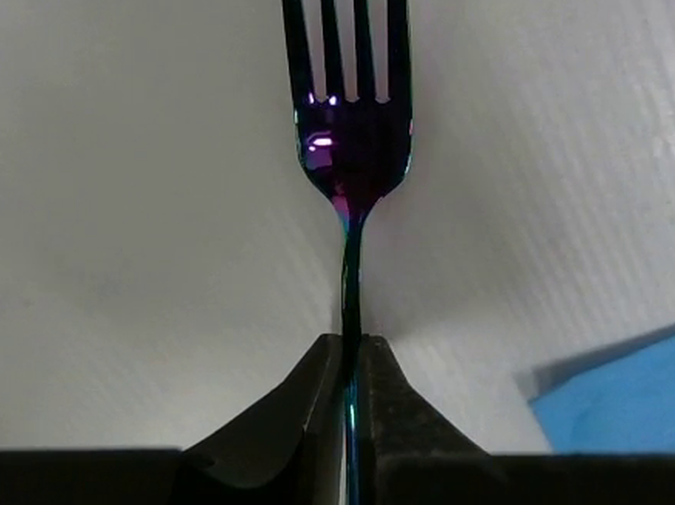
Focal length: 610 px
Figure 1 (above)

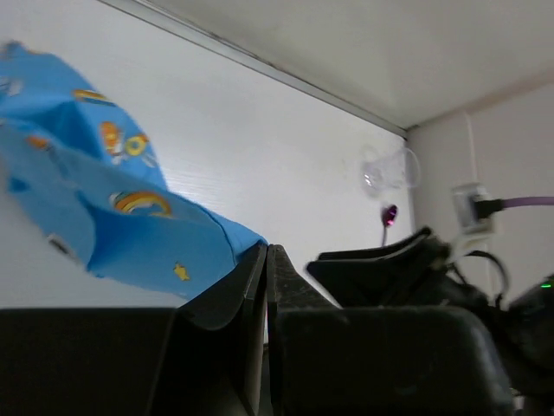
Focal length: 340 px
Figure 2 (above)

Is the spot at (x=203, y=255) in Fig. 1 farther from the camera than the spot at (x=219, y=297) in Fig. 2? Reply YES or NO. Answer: YES
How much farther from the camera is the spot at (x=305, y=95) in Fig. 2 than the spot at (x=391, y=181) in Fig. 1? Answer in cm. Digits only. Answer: 52.6
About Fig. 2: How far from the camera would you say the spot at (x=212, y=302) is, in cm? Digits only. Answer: 8.2
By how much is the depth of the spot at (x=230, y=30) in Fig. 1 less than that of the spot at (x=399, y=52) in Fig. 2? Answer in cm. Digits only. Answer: 47.5
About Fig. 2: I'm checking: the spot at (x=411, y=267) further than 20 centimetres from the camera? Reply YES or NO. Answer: YES
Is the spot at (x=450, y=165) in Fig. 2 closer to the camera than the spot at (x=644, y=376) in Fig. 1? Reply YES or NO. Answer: NO
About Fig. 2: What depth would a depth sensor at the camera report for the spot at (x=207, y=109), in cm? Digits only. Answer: 49.9
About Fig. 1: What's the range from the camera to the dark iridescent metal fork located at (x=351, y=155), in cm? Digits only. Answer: 12.7
